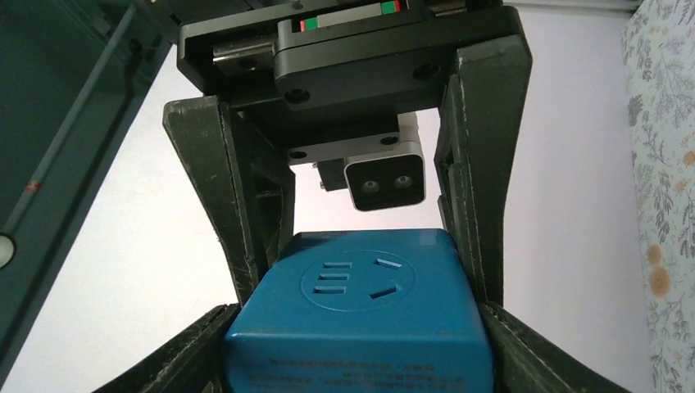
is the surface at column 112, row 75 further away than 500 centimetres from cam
No.
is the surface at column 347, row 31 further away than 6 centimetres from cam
Yes.
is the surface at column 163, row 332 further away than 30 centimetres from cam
Yes.
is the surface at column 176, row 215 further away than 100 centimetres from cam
No.
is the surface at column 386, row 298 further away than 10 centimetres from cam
No.
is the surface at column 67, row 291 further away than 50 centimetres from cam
Yes.
